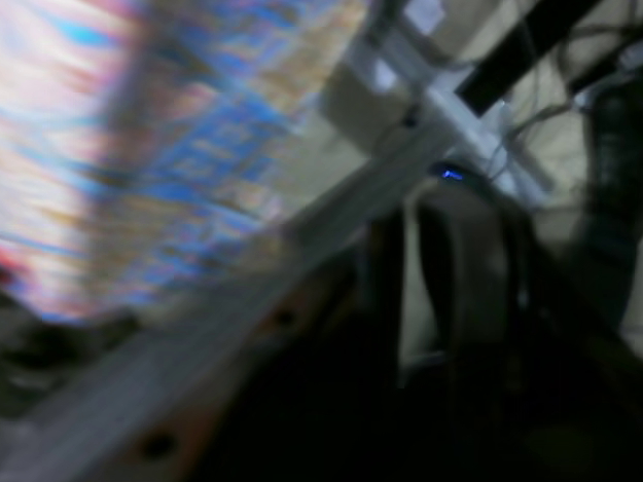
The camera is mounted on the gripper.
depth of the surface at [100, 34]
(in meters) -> 0.239
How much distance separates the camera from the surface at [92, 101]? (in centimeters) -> 26.6
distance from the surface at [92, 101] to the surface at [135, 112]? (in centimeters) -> 1.6
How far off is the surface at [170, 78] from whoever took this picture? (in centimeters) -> 26.2
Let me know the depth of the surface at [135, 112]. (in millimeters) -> 272
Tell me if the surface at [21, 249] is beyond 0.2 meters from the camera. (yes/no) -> yes
